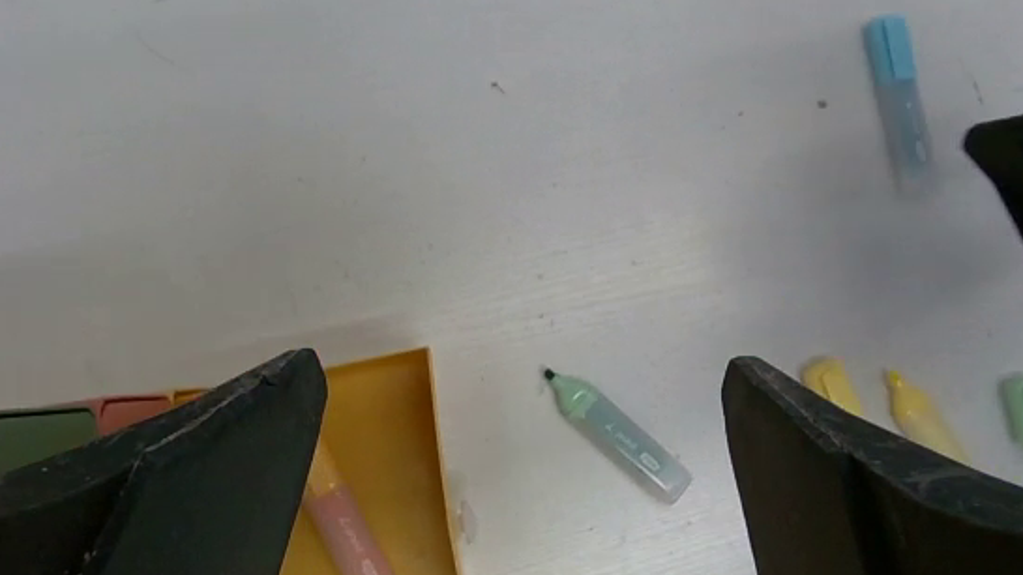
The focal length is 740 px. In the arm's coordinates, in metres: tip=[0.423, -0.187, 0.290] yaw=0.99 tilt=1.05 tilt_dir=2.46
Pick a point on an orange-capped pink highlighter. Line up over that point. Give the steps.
Orange-capped pink highlighter: pixel (366, 572)
Going straight down, the gripper lands at: (459, 391)
Error right in the picture ≈ -0.048 m
Error up in the picture ≈ -0.095 m
Picture right, in the arm's axes = (cos(yaw), sin(yaw)) = (cos(0.99), sin(0.99)) = (0.549, 0.836)
Picture up, in the arm's axes = (-sin(yaw), cos(yaw)) = (-0.836, 0.549)
Move = error right * picture right + error up * picture up = -0.048 * (0.549, 0.836) + (-0.095) * (-0.836, 0.549) = (0.053, -0.092) m
Target = tip + move = (0.423, -0.187) + (0.053, -0.092) = (0.476, -0.279) m
Distance to move = sqrt(0.053^2 + (-0.092)^2) = 0.106 m
Lined up to begin with (within 0.02 m)? 0.106 >= 0.02, so no
